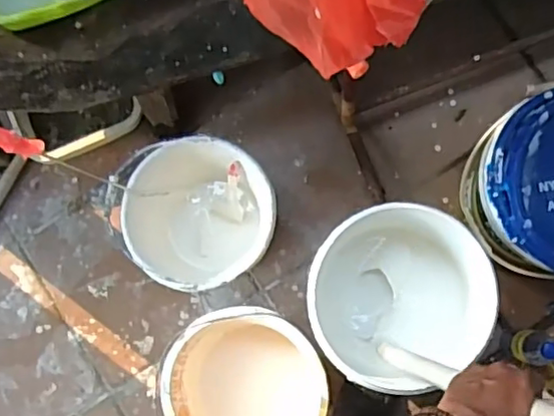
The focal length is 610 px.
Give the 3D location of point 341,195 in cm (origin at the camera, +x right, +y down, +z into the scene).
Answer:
(14.1, -2.4, 131.7)

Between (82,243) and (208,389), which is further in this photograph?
(82,243)

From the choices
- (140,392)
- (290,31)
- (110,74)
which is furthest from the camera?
(140,392)

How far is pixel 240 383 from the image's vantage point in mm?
1178

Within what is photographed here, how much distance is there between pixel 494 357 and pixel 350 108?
600 millimetres

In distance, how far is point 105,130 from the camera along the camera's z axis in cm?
130.2

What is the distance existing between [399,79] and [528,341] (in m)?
0.588

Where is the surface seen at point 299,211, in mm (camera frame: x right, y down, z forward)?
(50, 9, 1345)

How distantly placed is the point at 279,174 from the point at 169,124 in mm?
251

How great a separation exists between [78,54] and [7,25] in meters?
0.114

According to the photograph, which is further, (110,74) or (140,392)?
(140,392)

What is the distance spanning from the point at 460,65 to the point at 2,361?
1166mm

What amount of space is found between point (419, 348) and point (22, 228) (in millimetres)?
899

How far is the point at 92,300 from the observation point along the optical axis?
1344 mm

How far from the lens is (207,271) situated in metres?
1.356

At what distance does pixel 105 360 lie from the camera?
1319mm

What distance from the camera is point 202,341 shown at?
1179 millimetres

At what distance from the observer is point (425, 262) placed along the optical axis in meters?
1.155

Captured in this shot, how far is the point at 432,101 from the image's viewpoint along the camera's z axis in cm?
134.7

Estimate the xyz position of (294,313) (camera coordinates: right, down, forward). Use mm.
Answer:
(38, 231, 1309)

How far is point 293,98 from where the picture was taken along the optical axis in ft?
4.717

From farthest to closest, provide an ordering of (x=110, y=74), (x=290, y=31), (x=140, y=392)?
(x=140, y=392) → (x=110, y=74) → (x=290, y=31)
